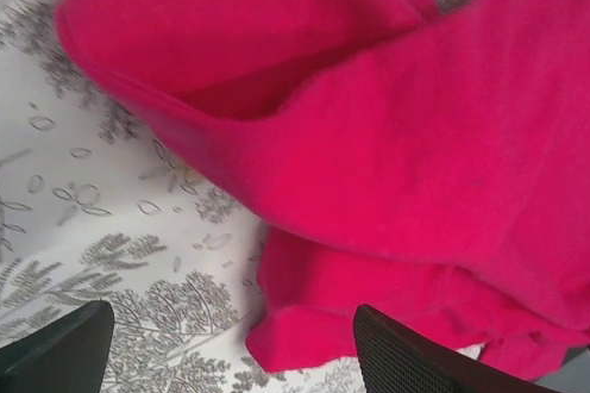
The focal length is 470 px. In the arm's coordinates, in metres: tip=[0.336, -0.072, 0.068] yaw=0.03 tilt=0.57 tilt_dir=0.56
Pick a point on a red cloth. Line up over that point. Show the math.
Red cloth: pixel (431, 163)
Spot straight below the gripper: (165, 233)
Offset right in the picture ≈ 0.093 m
Offset up in the picture ≈ 0.029 m
Picture right, in the arm's axes = (cos(yaw), sin(yaw)) = (cos(0.03), sin(0.03)) = (1.000, 0.030)
Picture up, in the arm's axes = (-sin(yaw), cos(yaw)) = (-0.030, 1.000)
Move = offset right · picture right + offset up · picture up = 0.093 · (1.000, 0.030) + 0.029 · (-0.030, 1.000) = (0.092, 0.032) m
Target = tip + move = (0.336, -0.072) + (0.092, 0.032) = (0.428, -0.040) m
Distance to move = √(0.092² + 0.032²) = 0.097 m
Lined up before moving (within 0.02 m)? 0.097 ≥ 0.02, so no
